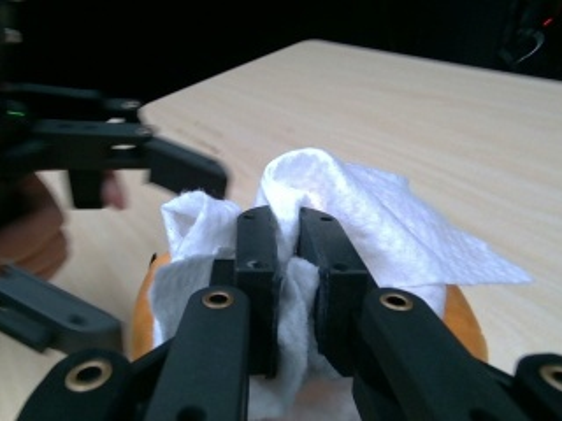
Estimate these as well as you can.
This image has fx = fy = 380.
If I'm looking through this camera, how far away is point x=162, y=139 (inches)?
6.7 inches
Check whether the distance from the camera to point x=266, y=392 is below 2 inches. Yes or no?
No
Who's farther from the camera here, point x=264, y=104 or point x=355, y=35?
Point x=355, y=35
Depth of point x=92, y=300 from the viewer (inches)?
10.1 inches
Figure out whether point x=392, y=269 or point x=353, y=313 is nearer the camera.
Point x=353, y=313
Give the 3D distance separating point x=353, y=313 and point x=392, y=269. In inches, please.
1.3 inches
